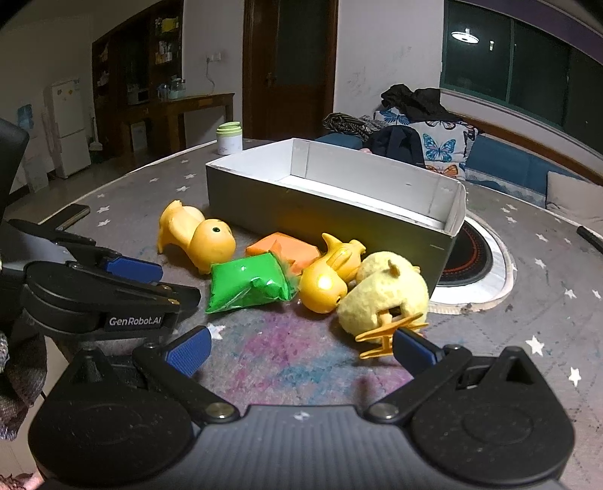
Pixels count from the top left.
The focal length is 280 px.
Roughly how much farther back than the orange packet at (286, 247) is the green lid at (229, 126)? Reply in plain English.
332 millimetres more distance.

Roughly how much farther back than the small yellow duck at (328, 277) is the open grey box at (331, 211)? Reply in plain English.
34 millimetres more distance.

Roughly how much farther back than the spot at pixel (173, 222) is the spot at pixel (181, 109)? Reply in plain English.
1588 millimetres more distance.

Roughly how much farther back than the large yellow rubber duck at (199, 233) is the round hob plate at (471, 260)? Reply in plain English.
69 millimetres more distance.

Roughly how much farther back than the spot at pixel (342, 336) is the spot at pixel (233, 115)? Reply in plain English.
2144 millimetres more distance.

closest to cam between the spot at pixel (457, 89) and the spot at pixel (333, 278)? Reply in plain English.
The spot at pixel (333, 278), it seems.

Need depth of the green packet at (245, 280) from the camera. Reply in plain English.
Estimated at 206 millimetres.

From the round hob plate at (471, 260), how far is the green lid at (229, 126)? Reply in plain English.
Somewhere around 574 millimetres.

